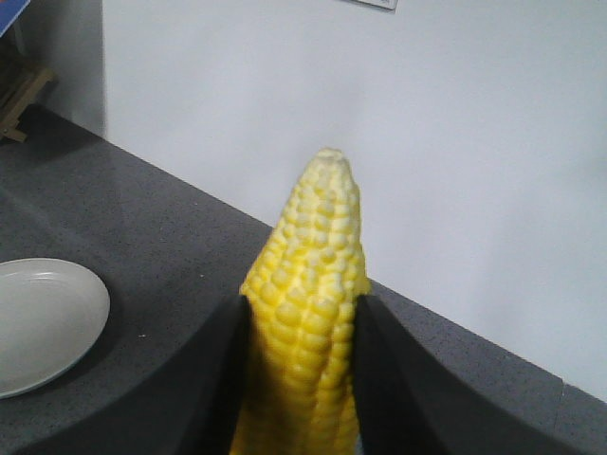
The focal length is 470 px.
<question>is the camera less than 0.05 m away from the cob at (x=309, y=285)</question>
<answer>Nope.</answer>
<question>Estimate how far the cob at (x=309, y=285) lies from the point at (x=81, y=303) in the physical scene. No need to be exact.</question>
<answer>0.60 m.</answer>
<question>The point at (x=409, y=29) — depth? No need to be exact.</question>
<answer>0.57 m.</answer>
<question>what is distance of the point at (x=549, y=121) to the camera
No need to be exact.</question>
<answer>0.52 m.</answer>
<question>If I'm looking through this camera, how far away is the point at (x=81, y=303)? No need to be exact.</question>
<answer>0.61 m.</answer>
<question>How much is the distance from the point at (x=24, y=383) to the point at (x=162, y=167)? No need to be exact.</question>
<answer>0.51 m.</answer>
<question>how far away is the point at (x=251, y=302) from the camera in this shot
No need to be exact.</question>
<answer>0.11 m.</answer>
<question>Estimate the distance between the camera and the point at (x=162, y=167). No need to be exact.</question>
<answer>0.93 m.</answer>
